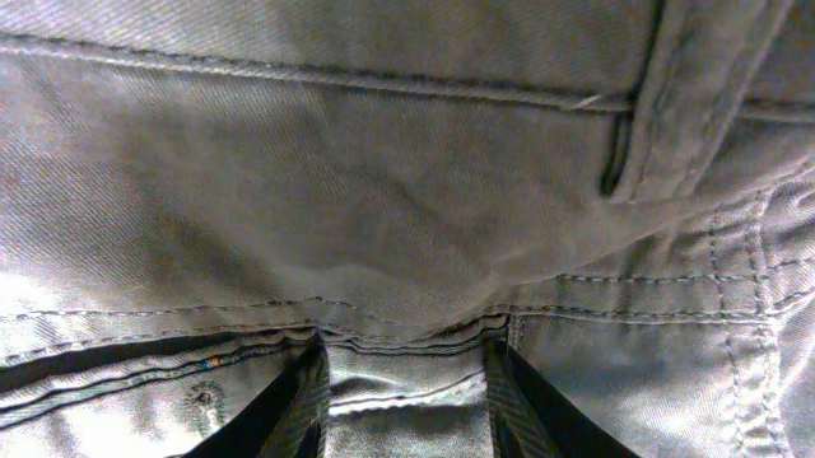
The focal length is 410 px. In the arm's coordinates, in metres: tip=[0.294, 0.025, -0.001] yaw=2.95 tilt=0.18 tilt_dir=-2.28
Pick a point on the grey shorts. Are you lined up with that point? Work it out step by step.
Grey shorts: at (408, 191)
Where the gripper would land: (401, 372)
Gap right in the picture ~ -0.001 m
Gap up in the picture ~ 0.045 m
Picture right, in the arm's axes = (cos(yaw), sin(yaw)) = (cos(2.95), sin(2.95)) = (-0.982, 0.190)
Picture up, in the arm's axes = (-sin(yaw), cos(yaw)) = (-0.190, -0.982)
Move = gap right * picture right + gap up * picture up = -0.001 * (-0.982, 0.190) + 0.045 * (-0.190, -0.982) = (-0.008, -0.044) m
New position = tip + move = (0.294, 0.025) + (-0.008, -0.044) = (0.286, -0.019) m
Distance to move = sqrt((-0.008)**2 + (-0.044)**2) = 0.045 m
Lined up (within 0.02 m)? 0.045 >= 0.02, so no
